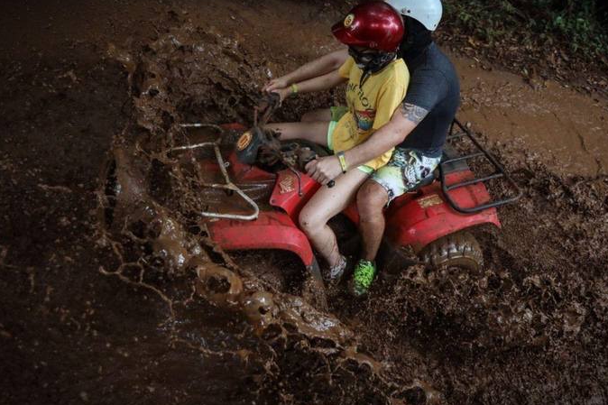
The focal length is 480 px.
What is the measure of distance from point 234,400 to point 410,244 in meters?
1.70

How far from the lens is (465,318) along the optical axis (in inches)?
152

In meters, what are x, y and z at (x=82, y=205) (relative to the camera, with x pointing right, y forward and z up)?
(-1.59, 3.46, -0.02)

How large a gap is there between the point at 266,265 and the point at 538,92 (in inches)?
202

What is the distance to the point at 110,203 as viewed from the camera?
313cm

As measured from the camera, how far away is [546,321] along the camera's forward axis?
13.5ft

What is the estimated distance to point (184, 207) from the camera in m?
2.98

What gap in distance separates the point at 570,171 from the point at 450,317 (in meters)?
3.02

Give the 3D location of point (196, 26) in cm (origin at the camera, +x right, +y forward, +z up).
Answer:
(-107, 479, 174)

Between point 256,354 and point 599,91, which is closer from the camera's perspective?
point 256,354

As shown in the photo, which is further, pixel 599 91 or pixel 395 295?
pixel 599 91

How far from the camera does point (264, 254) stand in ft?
11.0

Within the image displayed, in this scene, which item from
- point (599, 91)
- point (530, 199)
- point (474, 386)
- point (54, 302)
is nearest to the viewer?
point (54, 302)

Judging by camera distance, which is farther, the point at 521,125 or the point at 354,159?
the point at 521,125

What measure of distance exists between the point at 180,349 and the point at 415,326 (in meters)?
1.93

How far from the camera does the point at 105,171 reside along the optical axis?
10.4ft

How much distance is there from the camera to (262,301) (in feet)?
9.52

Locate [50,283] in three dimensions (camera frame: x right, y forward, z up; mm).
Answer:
(-1607, 3046, -514)

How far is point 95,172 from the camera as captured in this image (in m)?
3.80

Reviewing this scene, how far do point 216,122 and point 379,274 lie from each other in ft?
6.17

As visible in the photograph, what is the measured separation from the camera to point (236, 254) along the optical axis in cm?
323

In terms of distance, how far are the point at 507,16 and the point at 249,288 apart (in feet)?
22.0

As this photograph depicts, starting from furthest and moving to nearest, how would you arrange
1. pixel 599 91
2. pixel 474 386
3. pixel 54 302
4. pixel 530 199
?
pixel 599 91, pixel 530 199, pixel 474 386, pixel 54 302
